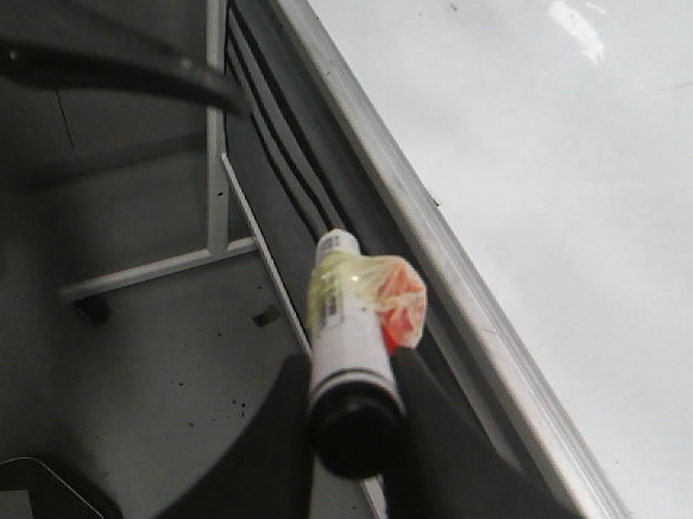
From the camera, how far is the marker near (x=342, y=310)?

11.2 cm

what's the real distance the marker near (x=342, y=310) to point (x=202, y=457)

105.3 cm

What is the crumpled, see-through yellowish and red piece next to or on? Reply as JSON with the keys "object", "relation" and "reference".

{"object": "crumpled yellowish and red piece", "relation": "on", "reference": "white cylinder with a dark end"}

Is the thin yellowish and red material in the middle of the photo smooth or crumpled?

It is crumpled.

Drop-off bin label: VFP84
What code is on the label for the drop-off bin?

VFP84

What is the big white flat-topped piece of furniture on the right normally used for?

It looks like a table, which is normally used for putting things on or working at.

